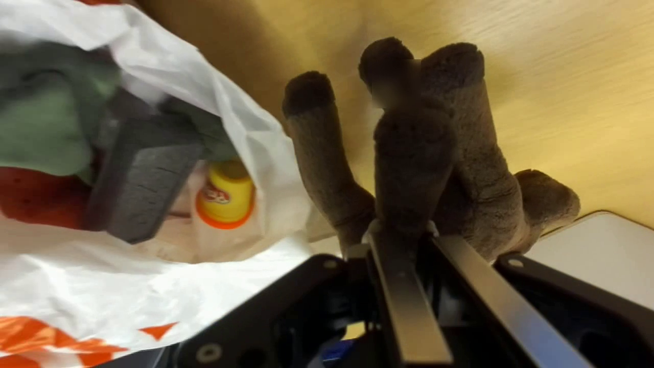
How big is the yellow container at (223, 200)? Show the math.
Physical span ~ 5.2 cm
Edge pixels: (198, 192), (253, 196)
Span in the image = sqrt((253 - 198)**2 + (196 - 192)**2) = 55 px
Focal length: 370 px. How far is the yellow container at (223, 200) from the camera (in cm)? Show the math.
Distance from the camera = focal length * physical span / span in the image = 370 * 5.2 / 55 = 35.0 cm
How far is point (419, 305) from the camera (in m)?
0.091
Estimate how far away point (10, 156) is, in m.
0.217
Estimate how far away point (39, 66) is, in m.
0.201
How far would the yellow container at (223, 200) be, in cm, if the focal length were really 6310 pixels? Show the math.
Distance from the camera = focal length * physical span / span in the image = 6310 * 5.2 / 55 = 596.6 cm
